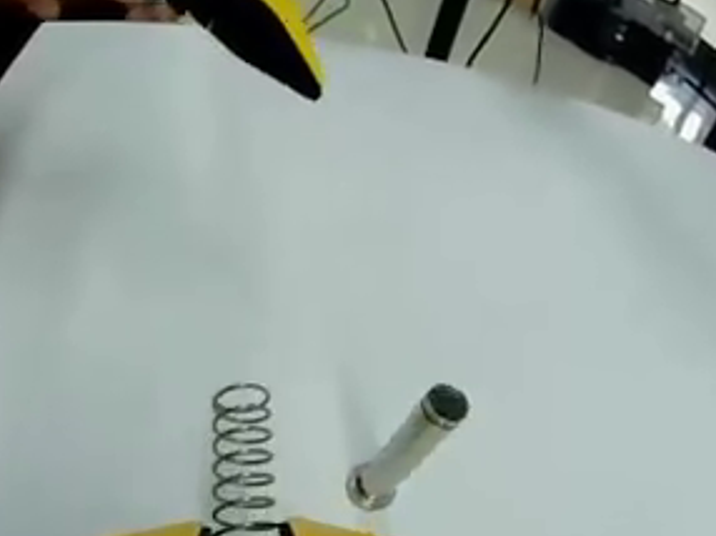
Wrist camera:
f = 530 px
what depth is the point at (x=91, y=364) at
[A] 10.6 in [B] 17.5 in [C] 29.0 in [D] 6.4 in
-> D
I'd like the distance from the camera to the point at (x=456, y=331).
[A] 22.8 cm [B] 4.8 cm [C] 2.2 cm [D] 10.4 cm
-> A
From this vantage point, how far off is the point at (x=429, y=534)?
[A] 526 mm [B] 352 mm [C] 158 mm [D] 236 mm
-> C
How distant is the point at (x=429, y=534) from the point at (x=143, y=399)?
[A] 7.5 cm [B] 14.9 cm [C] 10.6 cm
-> C
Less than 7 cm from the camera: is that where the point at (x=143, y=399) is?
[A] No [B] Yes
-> A
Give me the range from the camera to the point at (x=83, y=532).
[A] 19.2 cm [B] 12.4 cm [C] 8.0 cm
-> B
